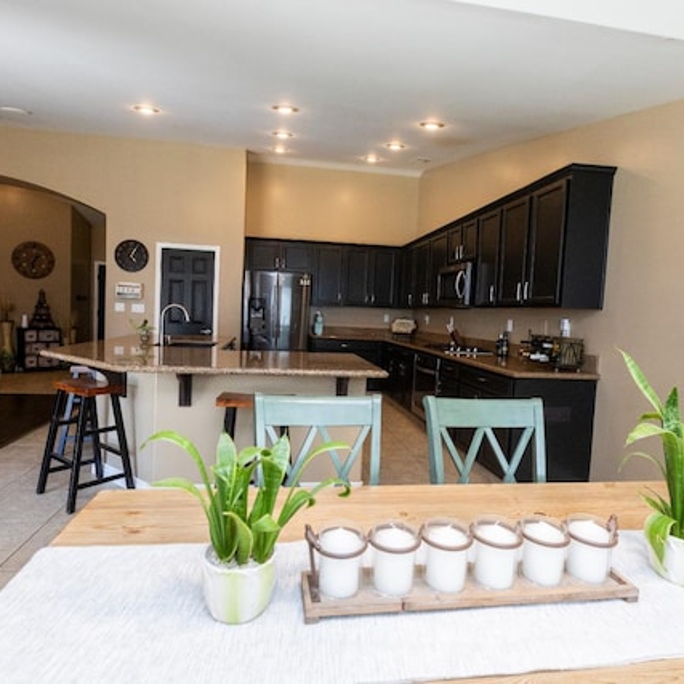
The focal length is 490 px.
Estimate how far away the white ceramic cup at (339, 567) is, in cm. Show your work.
Edge pixels: (339, 526), (339, 599)
True size ~ 12.5 cm
Apparent size = 599 - 526 = 73 px
Distance = focal length * true size / apparent size = 490 * 12.5 / 73 = 83.9 cm
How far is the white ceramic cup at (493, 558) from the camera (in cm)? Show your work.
Edge pixels: (496, 519), (496, 589)
True size ~ 12.8 cm
Apparent size = 589 - 519 = 70 px
Distance = focal length * true size / apparent size = 490 * 12.8 / 70 = 89.6 cm
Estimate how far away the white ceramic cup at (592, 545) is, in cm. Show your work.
Edge pixels: (592, 517), (592, 583)
True size ~ 12.6 cm
Apparent size = 583 - 517 = 66 px
Distance = focal length * true size / apparent size = 490 * 12.6 / 66 = 93.5 cm
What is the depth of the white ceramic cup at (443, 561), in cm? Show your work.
Edge pixels: (446, 521), (446, 593)
True size ~ 12.9 cm
Apparent size = 593 - 521 = 72 px
Distance = focal length * true size / apparent size = 490 * 12.9 / 72 = 87.8 cm
